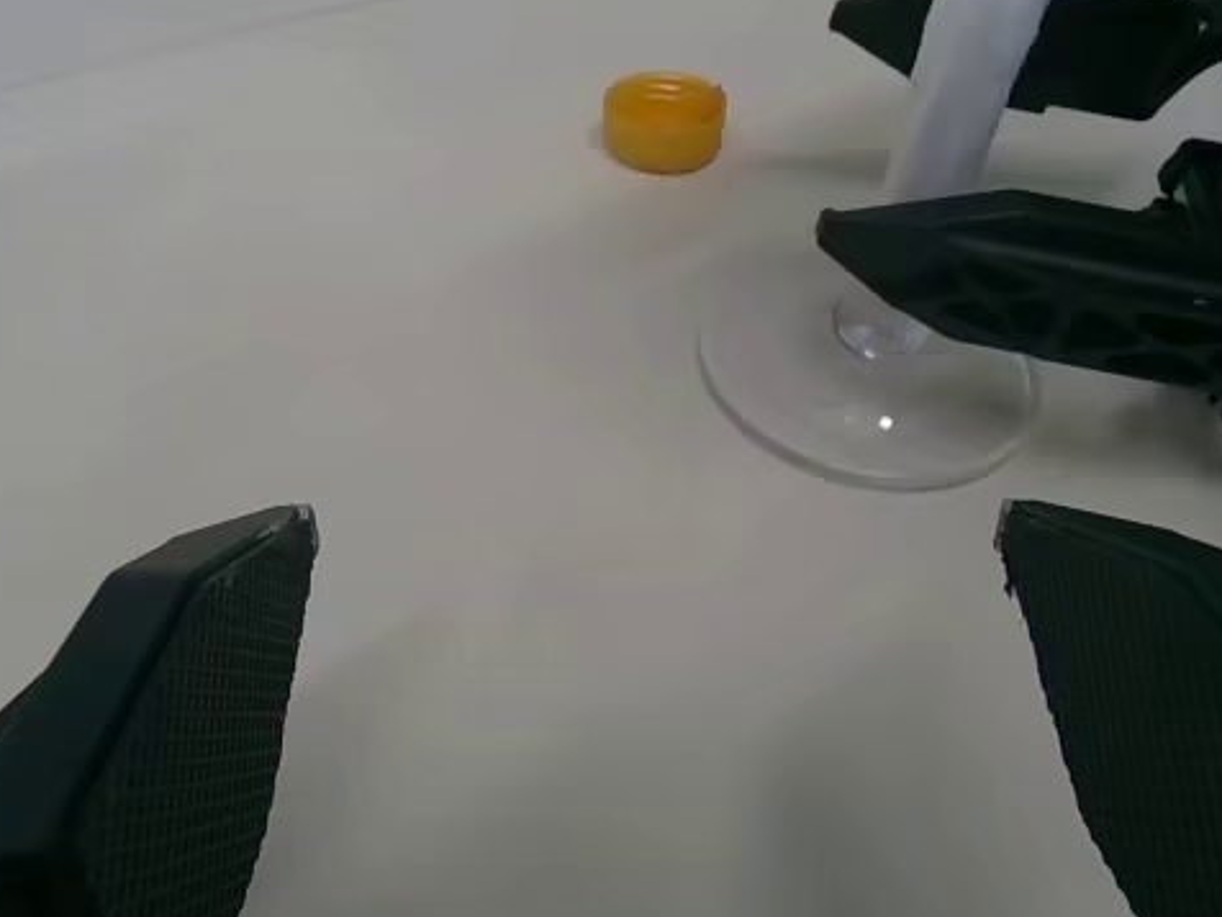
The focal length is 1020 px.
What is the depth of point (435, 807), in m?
0.128
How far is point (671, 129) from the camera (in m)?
0.238
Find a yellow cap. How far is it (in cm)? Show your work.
Pixel: (663, 119)
Edge pixels: (602, 124), (725, 124)
Size in pixels = 725 - 602 = 123 px
Physical size ≈ 2.9 cm
Depth = focal length · physical size / size in pixels = 1020 · 2.9 / 123 = 24.0 cm
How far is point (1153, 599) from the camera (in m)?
0.077
